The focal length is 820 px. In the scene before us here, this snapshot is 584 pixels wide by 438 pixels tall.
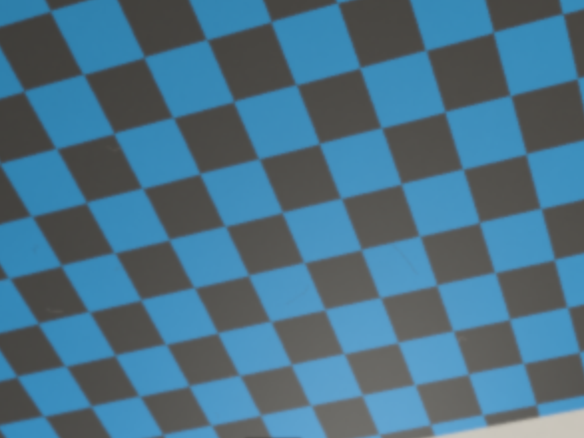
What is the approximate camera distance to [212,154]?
0.354 meters

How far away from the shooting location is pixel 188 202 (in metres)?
0.368

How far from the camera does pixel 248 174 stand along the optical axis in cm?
35.5

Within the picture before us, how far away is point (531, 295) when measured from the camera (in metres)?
0.361
